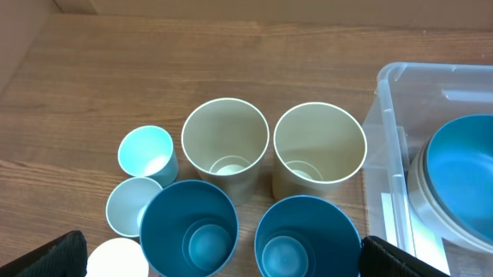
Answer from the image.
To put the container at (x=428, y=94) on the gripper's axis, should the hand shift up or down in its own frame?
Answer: Down.
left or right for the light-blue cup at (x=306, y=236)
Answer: Right.
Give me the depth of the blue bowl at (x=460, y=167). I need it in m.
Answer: 0.386 meters.
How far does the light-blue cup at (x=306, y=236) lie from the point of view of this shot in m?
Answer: 0.342 meters.
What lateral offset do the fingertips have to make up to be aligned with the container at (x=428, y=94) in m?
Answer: Right: 0.276 meters.
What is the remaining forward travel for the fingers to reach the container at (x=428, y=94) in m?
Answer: 0.298 meters.
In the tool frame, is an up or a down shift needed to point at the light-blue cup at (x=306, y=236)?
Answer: Down.
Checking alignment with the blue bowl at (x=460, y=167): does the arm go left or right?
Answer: Right.
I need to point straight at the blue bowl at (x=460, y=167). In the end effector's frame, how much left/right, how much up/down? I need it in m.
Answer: Right: 0.330 meters and down: 0.123 meters.
